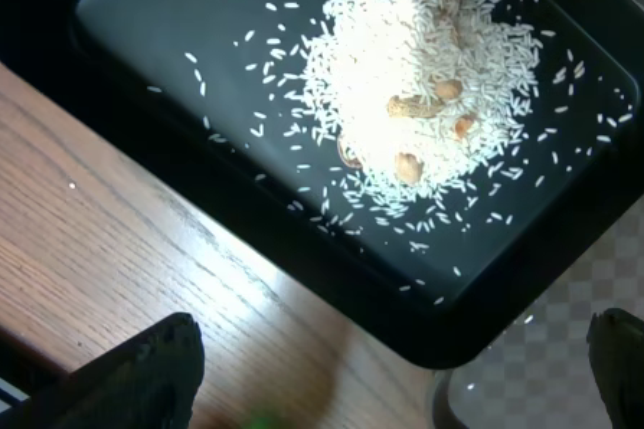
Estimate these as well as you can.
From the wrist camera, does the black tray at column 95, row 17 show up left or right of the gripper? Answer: left
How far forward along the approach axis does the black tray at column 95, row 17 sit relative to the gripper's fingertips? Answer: 0.167 meters
